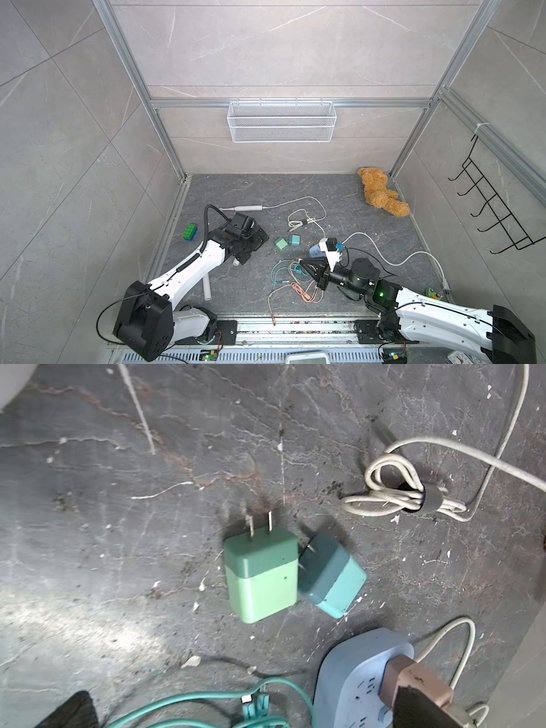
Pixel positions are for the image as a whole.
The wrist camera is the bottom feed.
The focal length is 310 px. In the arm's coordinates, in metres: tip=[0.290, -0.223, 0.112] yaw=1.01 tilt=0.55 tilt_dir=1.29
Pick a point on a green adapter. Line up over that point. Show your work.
Green adapter: pixel (260, 575)
Where the gripper would land: (156, 581)
Gap right in the image ≈ 0.051 m
Gap up in the image ≈ 0.003 m
Image right, in the arm's axes = (cos(yaw), sin(yaw)) = (cos(1.01), sin(1.01)) = (0.532, 0.847)
Image up, in the arm's axes = (-sin(yaw), cos(yaw)) = (-0.847, 0.532)
Move = gap right × image right + gap up × image up = 0.051 × (0.532, 0.847) + 0.003 × (-0.847, 0.532) = (0.025, 0.045) m
New position = tip + move = (0.290, -0.223) + (0.025, 0.045) = (0.315, -0.178) m
Distance to move = √(0.025² + 0.045²) = 0.051 m
Lined up to begin with (within 0.02 m)? 0.051 ≥ 0.02, so no
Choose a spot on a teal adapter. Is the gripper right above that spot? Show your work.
Teal adapter: pixel (333, 579)
Where the gripper would land: (156, 581)
Gap right in the image ≈ 0.109 m
Gap up in the image ≈ -0.014 m
Image right, in the arm's axes = (cos(yaw), sin(yaw)) = (cos(1.01), sin(1.01)) = (0.532, 0.847)
Image up, in the arm's axes = (-sin(yaw), cos(yaw)) = (-0.847, 0.532)
Move = gap right × image right + gap up × image up = 0.109 × (0.532, 0.847) + (-0.014) × (-0.847, 0.532) = (0.070, 0.085) m
New position = tip + move = (0.290, -0.223) + (0.070, 0.085) = (0.360, -0.138) m
Distance to move = √(0.070² + 0.085²) = 0.110 m
Lined up (within 0.02 m)? 0.110 ≥ 0.02, so no
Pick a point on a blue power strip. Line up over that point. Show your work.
Blue power strip: pixel (348, 704)
Where the gripper would land: (156, 581)
Gap right in the image ≈ 0.139 m
Gap up in the image ≈ -0.129 m
Image right, in the arm's axes = (cos(yaw), sin(yaw)) = (cos(1.01), sin(1.01)) = (0.532, 0.847)
Image up, in the arm's axes = (-sin(yaw), cos(yaw)) = (-0.847, 0.532)
Move = gap right × image right + gap up × image up = 0.139 × (0.532, 0.847) + (-0.129) × (-0.847, 0.532) = (0.183, 0.049) m
New position = tip + move = (0.290, -0.223) + (0.183, 0.049) = (0.473, -0.174) m
Distance to move = √(0.183² + 0.049²) = 0.189 m
Lined up to begin with (within 0.02 m)? 0.189 ≥ 0.02, so no
